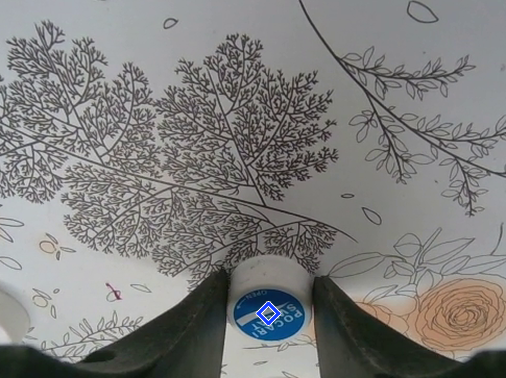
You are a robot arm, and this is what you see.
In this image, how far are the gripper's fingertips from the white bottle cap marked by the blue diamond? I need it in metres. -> 0.014
